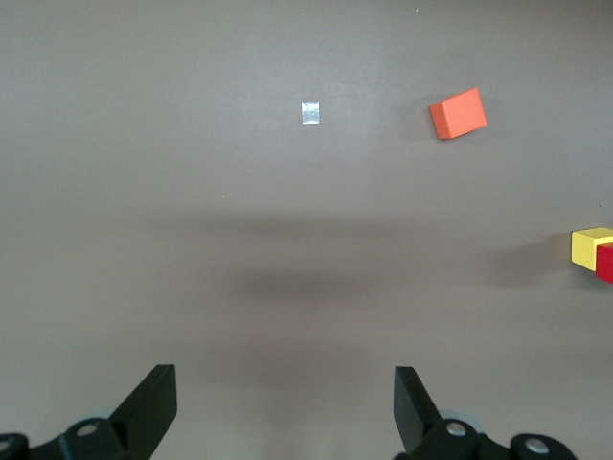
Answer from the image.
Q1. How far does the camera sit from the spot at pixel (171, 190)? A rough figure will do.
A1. 533 millimetres.

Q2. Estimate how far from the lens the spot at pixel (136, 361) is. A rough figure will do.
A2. 595 millimetres.

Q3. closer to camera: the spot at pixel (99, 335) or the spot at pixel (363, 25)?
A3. The spot at pixel (363, 25).

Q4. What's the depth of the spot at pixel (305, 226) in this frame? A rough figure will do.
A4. 549 millimetres.

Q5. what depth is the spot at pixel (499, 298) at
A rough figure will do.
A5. 581 millimetres.

